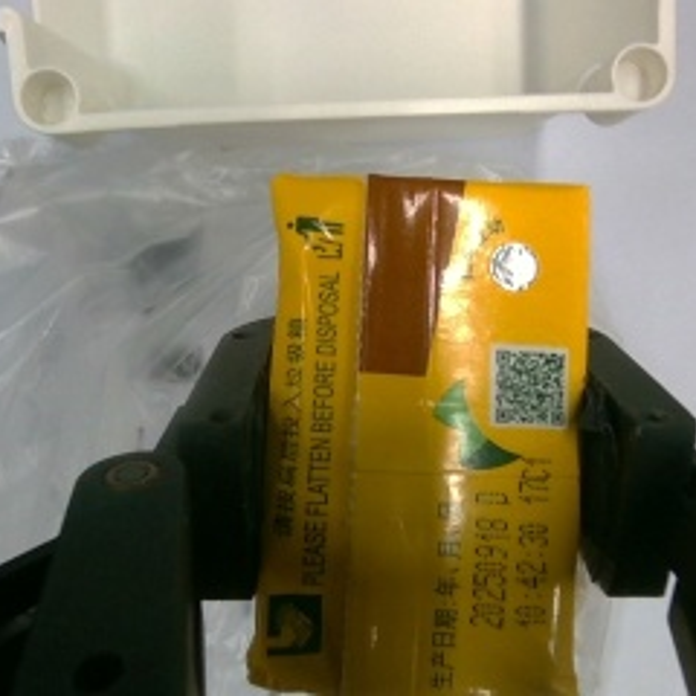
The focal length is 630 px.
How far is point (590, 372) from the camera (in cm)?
8.7
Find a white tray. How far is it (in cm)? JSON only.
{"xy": [445, 65], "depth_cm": 25.5}
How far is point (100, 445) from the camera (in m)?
0.262
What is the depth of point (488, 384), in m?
0.083
